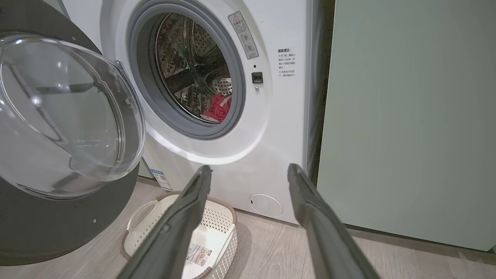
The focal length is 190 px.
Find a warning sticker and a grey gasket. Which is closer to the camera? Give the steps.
Warning sticker: at (243, 35), depth ~ 34.6 cm
Grey gasket: at (238, 89), depth ~ 41.6 cm
Compare the depths: 34.6 < 41.6
Answer: warning sticker
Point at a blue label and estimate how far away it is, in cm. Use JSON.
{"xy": [160, 179], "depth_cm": 78.2}
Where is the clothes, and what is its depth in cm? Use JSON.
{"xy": [217, 108], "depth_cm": 64.4}
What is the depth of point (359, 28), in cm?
27.3
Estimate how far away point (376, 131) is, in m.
0.35
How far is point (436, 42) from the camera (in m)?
0.25
